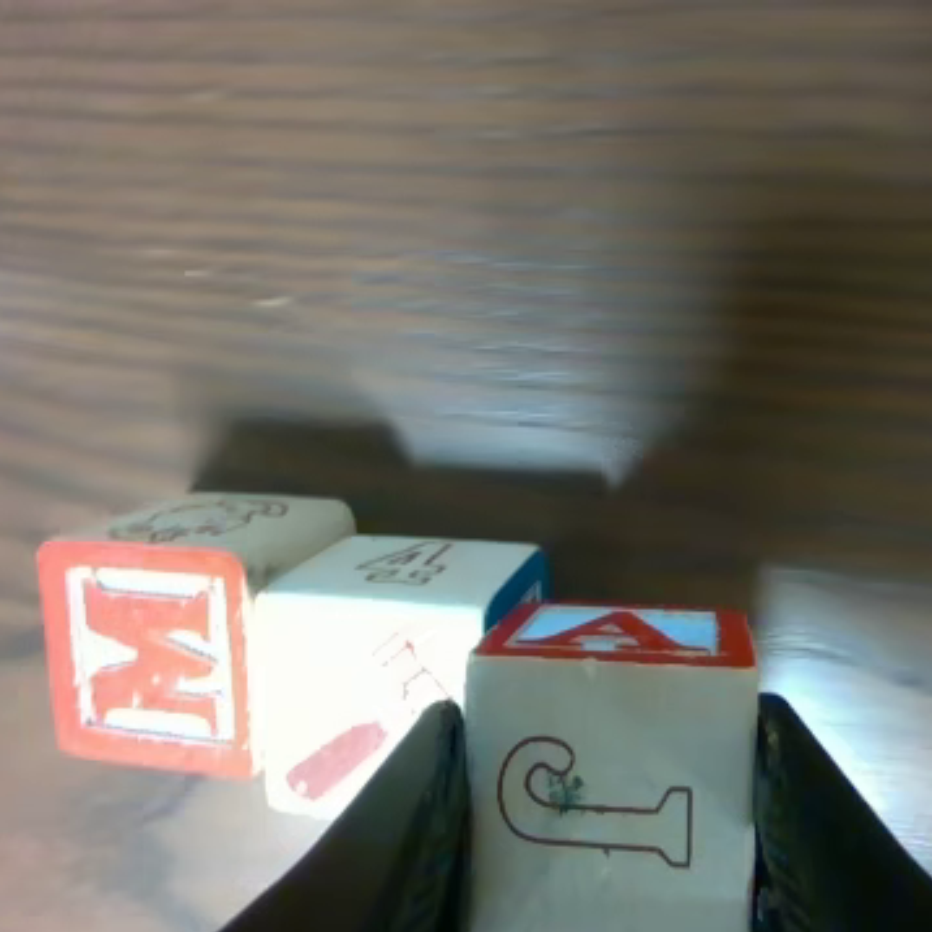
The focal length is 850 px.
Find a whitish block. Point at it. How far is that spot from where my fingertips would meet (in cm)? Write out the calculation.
Where the fingertips would meet: at (591, 775), depth ≈ 9.5 cm
Whitish block: at (610, 688), depth ≈ 8.2 cm
Ahead = object depth - fingertip depth = 8.2 - 9.5 = -1.3 cm
Right of the fingertips ≈ 0.2 cm
Down from the fingertips ≈ -1.3 cm
Distance = sqrt(ahead^2 + right^2 + down^2) = sqrt((-1.3)^2 + 0.2^2 + (-1.3)^2) = 1.8 cm
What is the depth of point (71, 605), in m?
0.113
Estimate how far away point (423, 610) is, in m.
0.102
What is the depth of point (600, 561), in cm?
12.5
